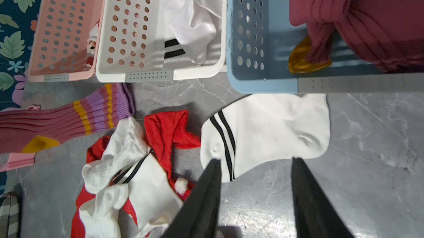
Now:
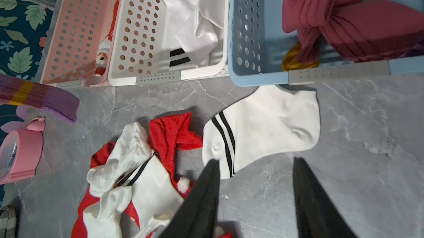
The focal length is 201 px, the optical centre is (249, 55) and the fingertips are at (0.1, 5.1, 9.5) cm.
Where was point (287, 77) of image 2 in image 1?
[297, 86]
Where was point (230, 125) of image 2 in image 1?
[230, 126]
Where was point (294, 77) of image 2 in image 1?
[305, 86]
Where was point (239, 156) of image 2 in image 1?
[239, 160]
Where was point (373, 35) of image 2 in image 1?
[401, 35]
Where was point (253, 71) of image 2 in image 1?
[255, 71]
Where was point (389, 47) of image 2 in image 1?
[419, 50]
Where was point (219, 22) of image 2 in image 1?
[217, 10]
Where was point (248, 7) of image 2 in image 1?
out of view
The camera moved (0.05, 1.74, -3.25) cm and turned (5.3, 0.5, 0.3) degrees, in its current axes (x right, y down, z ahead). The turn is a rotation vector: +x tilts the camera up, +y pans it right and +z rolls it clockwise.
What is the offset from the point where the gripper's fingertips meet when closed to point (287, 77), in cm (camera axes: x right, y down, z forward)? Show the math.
Same point in image 1: (297, 86)
Lens distortion: small
Without the rotation = (297, 86) rotated by (-5.3, -0.5, -0.3) degrees = (296, 105)
Disparity in y = 105 - 77 = 28 px
Pixels from centre = 105 - 55 = 50 px
Depth = (focal length * move down - pixels from centre * move ahead) / disparity = (201 * 1.74 - 50 * (-3.25)) / 28 = (349.74 - (-162.5)) / 28 = 512.24 / 28 = 18.3 cm
Right of the camera = (x - centre x) * depth / focal length = (287 - 249) * 18.3 / 201 = 3.5 cm
Down from the camera = (y - centre y) * depth / focal length = (77 - 55) * 18.3 / 201 = 2.0 cm
From the fingertips = (right, down, depth) - fingertips = (3.5, 2.0, 18.3) - (0.1, 5.1, 9.5) = (3.4, -3.1, 8.8) cm
Would closing now pinch that exact spot? no
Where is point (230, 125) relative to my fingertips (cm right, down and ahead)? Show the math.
Same point in image 1: (230, 126)
Lens distortion: small
Without the rotation = (230, 126) rotated by (-5.3, -0.5, -0.3) degrees = (228, 148)
Disparity in y = 148 - 125 = 23 px
Pixels from centre = 148 - 55 = 93 px
Depth = (focal length * move down - pixels from centre * move ahead) / disparity = (201 * 1.74 - 93 * (-3.25)) / 23 = (349.74 - (-302.25)) / 23 = 651.99 / 23 = 28.3 cm
Right of the camera: about -2.8 cm
Down from the camera: about 9.3 cm
From the fingertips = (right, down, depth) - fingertips = (-2.8, 9.3, 28.3) - (0.1, 5.1, 9.5) = (-2.9, 4.2, 18.8) cm
Would closing now pinch that exact spot? no
